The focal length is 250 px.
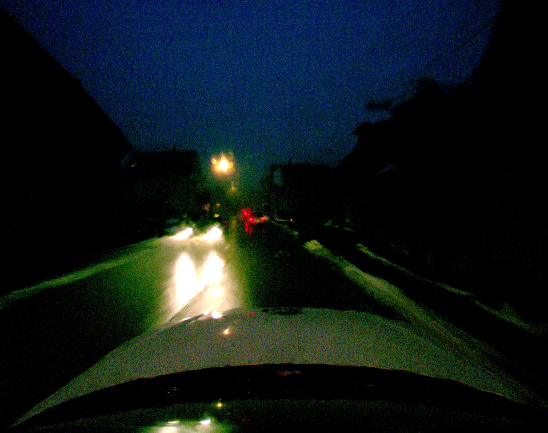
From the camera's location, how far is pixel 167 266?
7375 mm

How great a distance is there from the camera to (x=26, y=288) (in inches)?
203

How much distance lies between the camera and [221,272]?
6.59 meters

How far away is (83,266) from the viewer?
23.0 feet

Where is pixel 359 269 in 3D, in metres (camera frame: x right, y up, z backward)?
(2.26, -1.39, -6.50)

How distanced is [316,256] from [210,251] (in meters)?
4.35

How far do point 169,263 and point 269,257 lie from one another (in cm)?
332

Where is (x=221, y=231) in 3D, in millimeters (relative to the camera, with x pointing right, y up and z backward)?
(-2625, -745, -12474)

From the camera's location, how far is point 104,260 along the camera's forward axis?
7944 millimetres

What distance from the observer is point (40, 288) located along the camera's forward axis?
5.33 meters

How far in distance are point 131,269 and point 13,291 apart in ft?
7.93

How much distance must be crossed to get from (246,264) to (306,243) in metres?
4.23

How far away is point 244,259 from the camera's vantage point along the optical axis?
8379 mm

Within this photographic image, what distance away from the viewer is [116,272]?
6.77 meters

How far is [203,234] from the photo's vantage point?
12.2 metres

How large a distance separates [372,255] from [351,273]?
312cm

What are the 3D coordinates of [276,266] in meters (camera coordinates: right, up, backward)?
(0.08, -1.45, -7.24)

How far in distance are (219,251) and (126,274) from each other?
406cm
